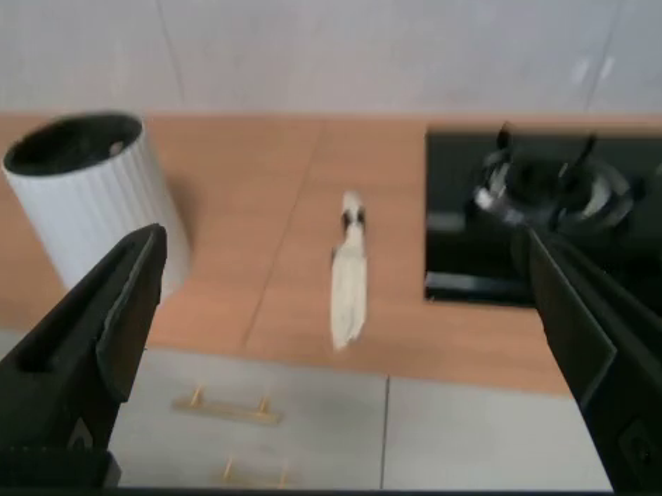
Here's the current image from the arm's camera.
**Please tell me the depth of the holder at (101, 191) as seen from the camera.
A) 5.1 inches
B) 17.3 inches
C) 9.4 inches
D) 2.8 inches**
B

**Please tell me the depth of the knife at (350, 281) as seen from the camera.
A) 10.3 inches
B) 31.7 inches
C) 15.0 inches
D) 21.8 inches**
D

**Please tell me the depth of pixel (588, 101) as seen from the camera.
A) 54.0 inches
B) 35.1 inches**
B

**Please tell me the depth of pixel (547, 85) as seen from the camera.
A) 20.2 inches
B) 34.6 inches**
B

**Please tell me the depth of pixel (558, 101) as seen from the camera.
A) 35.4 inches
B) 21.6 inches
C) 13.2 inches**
A

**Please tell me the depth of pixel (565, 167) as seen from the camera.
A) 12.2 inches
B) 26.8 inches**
B

